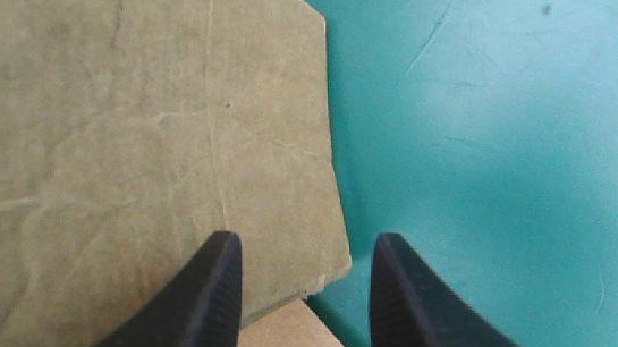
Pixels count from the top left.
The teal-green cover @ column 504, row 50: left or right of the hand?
right
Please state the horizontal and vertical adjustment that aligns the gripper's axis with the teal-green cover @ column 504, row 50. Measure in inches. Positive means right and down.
2.9, -1.0
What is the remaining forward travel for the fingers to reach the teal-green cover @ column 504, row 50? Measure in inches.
4.1
